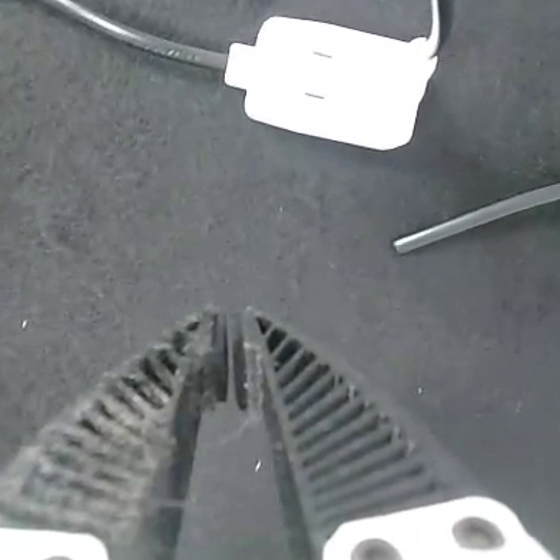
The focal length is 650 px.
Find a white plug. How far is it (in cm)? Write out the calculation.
Pixel: (318, 79)
Opposite edges: (226, 66), (421, 98)
Apparent size = sqrt((421 - 226)^2 + (98 - 66)^2) = 198 px
Real size ≈ 5.9 cm
Distance from the camera = focal length * real size / apparent size = 650 * 5.9 / 198 = 19.4 cm
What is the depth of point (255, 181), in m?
0.201
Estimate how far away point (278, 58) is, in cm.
19.1
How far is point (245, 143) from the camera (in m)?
0.200
